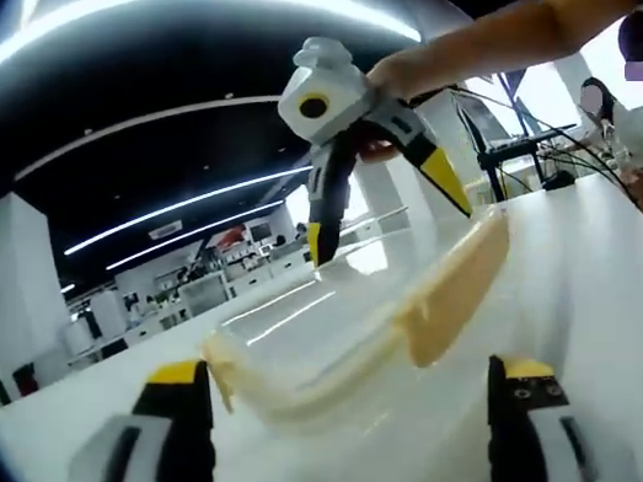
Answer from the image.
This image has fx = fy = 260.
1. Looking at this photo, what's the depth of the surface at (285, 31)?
1.865 meters
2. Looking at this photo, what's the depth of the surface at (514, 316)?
0.141 meters
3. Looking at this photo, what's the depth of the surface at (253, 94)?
2.663 meters
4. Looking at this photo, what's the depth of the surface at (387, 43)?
2.534 meters
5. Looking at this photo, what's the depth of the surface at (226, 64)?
1.989 meters
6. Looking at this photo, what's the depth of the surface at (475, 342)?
0.142 meters
